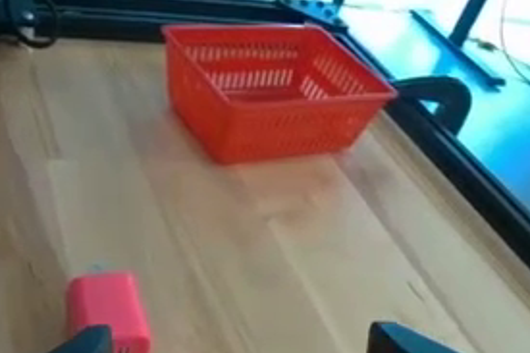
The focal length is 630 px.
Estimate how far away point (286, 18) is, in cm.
66.8
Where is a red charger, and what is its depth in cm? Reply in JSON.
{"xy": [101, 294], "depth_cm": 29.3}
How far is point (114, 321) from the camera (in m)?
0.284
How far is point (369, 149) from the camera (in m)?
0.516
